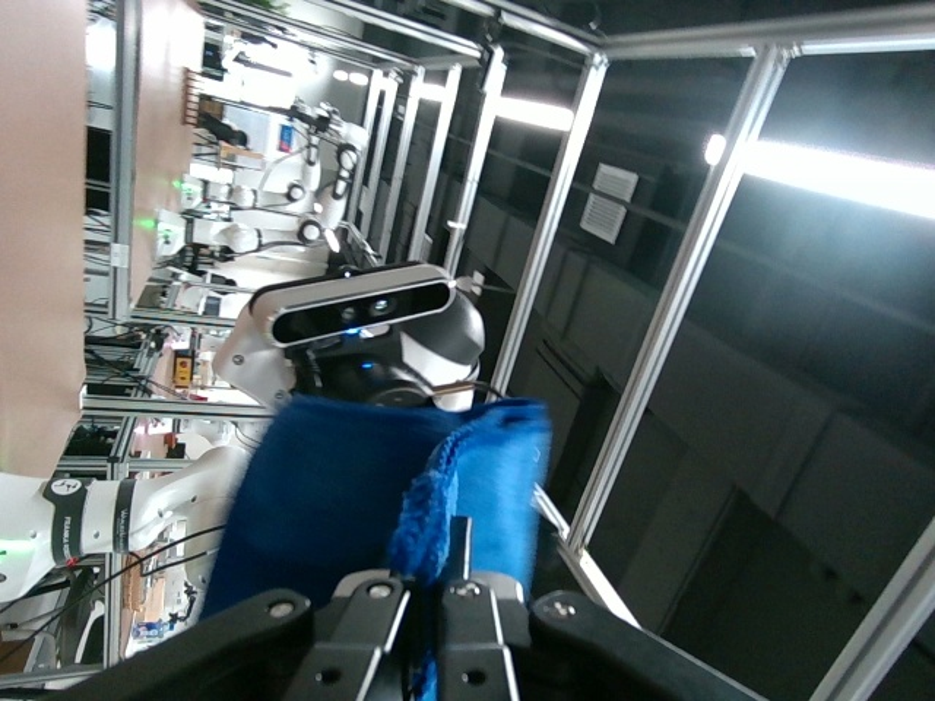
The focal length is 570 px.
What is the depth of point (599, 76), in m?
1.533
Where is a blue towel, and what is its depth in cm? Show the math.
Location: (352, 488)
Opposite edges: (236, 504), (534, 510)
Apparent size = √((534 − 236)² + (510 − 504)²) = 298 px
Physical size ≈ 9.2 cm
Distance = focal length × physical size / apparent size = 570 × 9.2 / 298 = 17.6 cm
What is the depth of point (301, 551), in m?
0.163
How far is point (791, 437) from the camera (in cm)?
236.7
